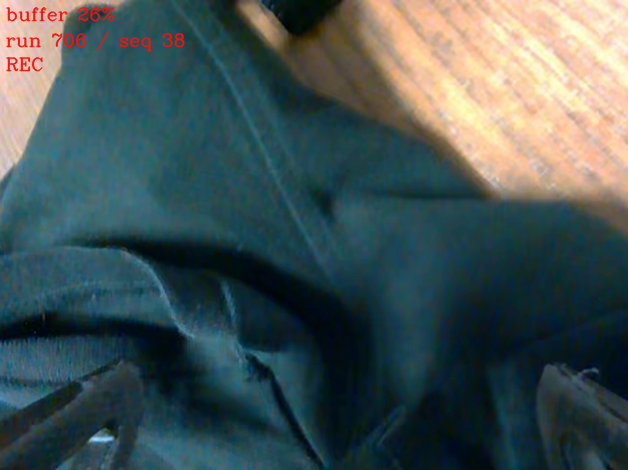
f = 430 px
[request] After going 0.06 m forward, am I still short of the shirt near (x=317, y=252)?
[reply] No.
